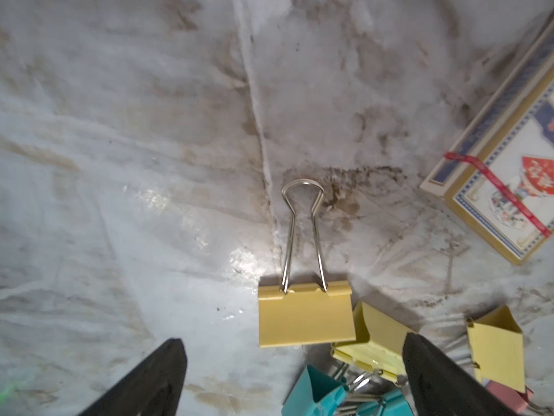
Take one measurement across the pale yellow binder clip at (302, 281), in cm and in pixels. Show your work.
Physical size: about 7.8 cm
Edges: (294, 180), (307, 344)
Size in pixels = sqrt((307 - 294)^2 + (344 - 180)^2) = 165 px
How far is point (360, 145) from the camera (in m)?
0.108
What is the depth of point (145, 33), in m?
0.089
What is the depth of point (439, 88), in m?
0.103
